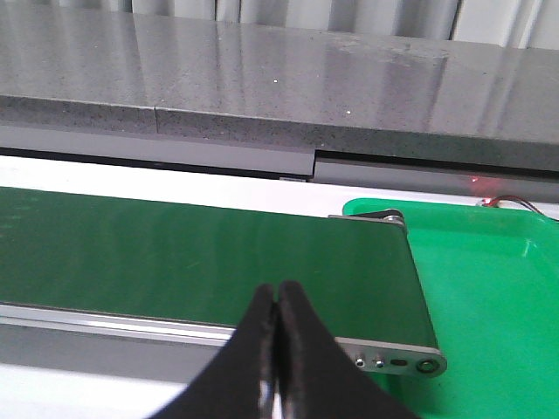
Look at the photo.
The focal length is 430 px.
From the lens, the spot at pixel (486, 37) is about 1053 millimetres away.
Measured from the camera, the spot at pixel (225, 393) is 66 millimetres away.
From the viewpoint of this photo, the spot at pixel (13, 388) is 329 millimetres away.
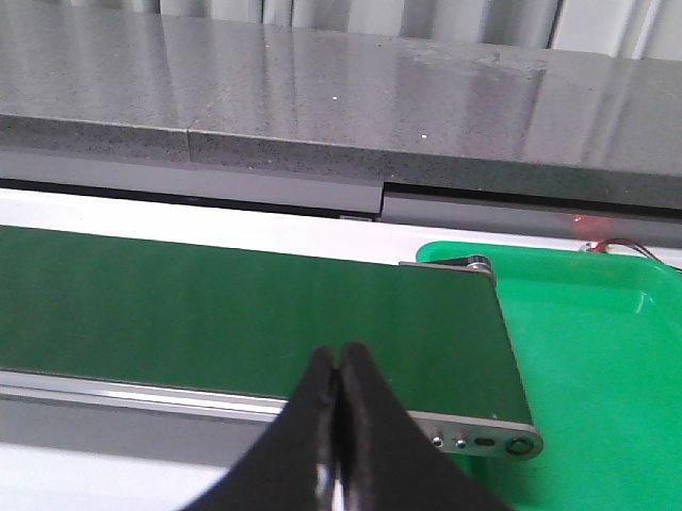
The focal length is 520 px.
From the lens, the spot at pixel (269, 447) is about 74 millimetres away.
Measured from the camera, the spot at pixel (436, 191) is 606 millimetres away.
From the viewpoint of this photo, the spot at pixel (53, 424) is 358 millimetres away.
